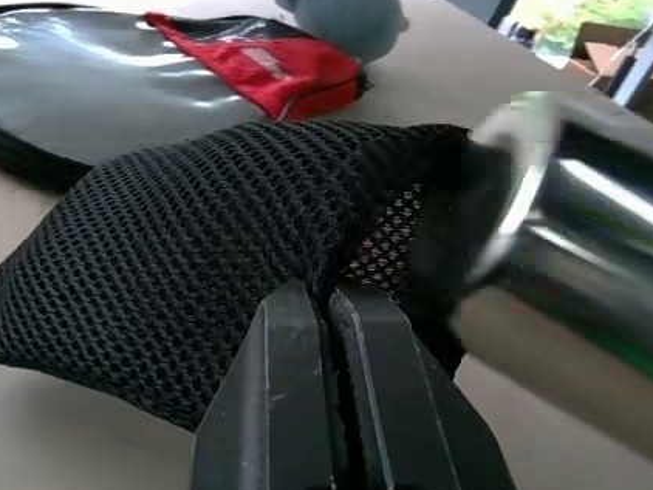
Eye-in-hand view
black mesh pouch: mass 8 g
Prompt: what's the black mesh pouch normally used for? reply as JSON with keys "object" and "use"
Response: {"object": "black mesh pouch", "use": "holding and carrying small items"}

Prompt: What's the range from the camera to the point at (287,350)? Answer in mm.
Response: About 71 millimeters.

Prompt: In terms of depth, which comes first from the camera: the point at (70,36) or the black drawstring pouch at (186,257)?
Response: The black drawstring pouch at (186,257).

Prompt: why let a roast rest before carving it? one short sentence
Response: Resting helps the meat hold on to its juices when it's cut.

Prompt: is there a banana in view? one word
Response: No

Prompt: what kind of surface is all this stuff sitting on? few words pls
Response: A plain, pale flat surface

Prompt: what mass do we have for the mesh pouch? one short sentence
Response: The mesh pouch has a mass of 8 g.

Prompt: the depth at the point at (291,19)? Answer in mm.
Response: About 521 millimeters.

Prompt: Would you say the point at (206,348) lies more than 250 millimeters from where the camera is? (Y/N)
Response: N.

